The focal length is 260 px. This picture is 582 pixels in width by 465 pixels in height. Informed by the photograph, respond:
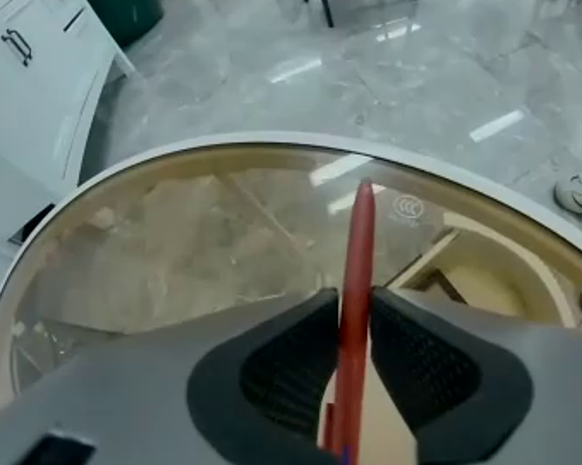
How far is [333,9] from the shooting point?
88.9 centimetres

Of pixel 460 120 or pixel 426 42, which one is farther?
pixel 426 42

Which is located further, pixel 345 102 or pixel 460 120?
pixel 345 102

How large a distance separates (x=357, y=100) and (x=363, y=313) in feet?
2.41

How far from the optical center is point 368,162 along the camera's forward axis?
0.445 feet

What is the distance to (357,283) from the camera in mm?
116

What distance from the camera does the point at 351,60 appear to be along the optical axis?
74.8 cm

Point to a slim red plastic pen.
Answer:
(359, 242)

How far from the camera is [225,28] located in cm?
106.3

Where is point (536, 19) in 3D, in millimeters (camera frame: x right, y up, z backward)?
(1058, 885, -548)

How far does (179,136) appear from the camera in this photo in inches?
33.92

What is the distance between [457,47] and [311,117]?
0.61 m

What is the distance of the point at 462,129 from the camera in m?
0.56

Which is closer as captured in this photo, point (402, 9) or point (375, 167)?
point (375, 167)

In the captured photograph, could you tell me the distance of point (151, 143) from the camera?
89.8cm

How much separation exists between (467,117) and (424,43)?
15.23 inches

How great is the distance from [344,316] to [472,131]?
698 millimetres

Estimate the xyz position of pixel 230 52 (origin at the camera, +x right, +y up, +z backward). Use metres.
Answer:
(-0.300, 0.757, -0.962)
